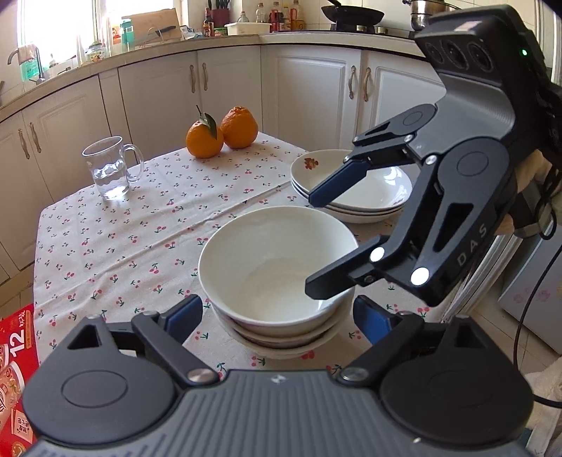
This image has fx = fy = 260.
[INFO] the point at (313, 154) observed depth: 42 cm
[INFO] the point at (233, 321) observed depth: 15 cm
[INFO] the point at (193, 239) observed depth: 32 cm
